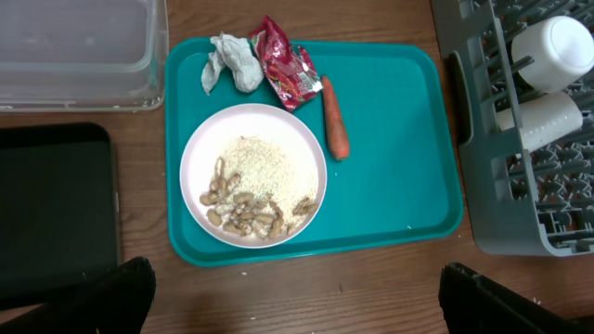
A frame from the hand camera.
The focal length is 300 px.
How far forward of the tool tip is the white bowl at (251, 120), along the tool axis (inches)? Roughly 12.6 inches.
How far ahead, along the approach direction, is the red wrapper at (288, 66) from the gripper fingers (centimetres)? Around 37.6 centimetres to go.
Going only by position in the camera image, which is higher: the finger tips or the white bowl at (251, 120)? The white bowl at (251, 120) is higher in the camera image.
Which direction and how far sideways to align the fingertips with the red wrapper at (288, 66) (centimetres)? Close to 1.4 centimetres to the left.
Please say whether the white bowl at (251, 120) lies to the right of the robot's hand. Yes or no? No.
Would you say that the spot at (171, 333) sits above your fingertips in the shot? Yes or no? No.
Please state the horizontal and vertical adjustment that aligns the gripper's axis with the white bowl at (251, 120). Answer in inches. Move 2.5 inches to the left and 1.9 inches down.
